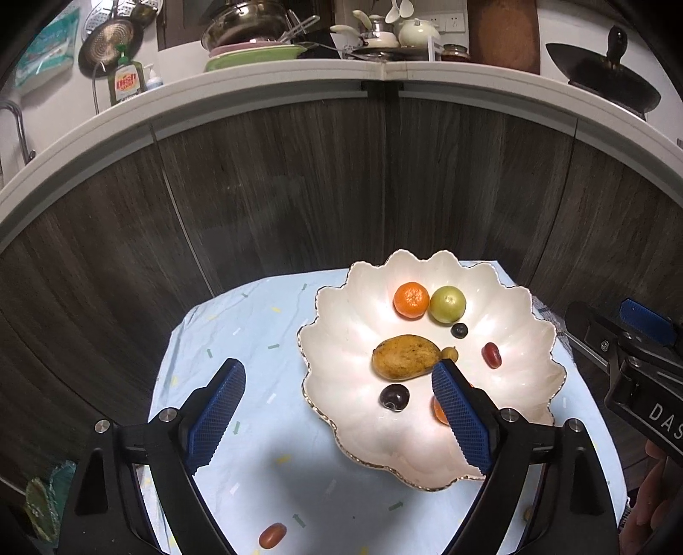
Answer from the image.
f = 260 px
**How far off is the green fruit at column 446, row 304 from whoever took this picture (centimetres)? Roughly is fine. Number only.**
30

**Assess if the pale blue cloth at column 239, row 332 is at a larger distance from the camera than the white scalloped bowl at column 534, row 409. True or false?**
True.

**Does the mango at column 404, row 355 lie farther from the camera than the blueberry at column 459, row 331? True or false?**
False.

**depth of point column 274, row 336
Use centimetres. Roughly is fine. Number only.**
34

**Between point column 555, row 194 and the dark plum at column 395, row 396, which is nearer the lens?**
dark plum at column 395, row 396

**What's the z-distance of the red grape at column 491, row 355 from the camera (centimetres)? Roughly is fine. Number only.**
27

